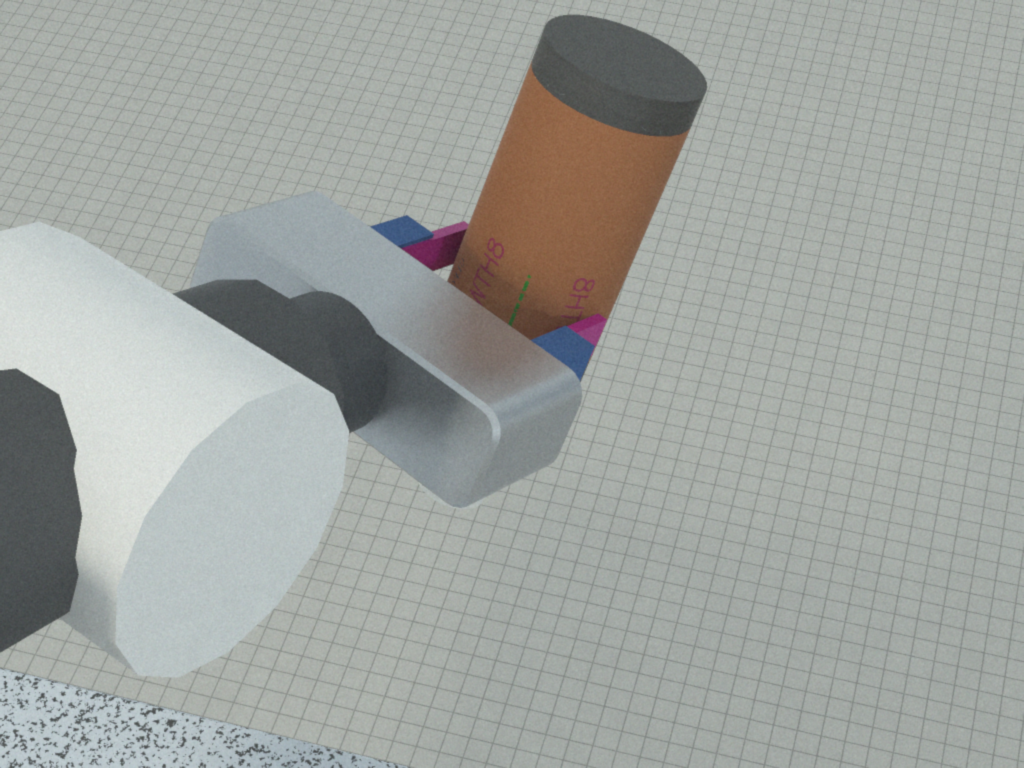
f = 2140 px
Give me the depth of the point at (462, 513).
(A) 2.28 m
(B) 4.31 m
(C) 8.16 m
(D) 15.45 m
Answer: A
Which one is deeper in the image, the bottle at pixel (576, 175) or the point at (655, 739)?
(A) the point at (655, 739)
(B) the bottle at pixel (576, 175)
Answer: A
Judging from the image, how far is the point at (655, 739) from the bottle at pixel (576, 175)?
(A) 1.36 m
(B) 0.67 m
Answer: A
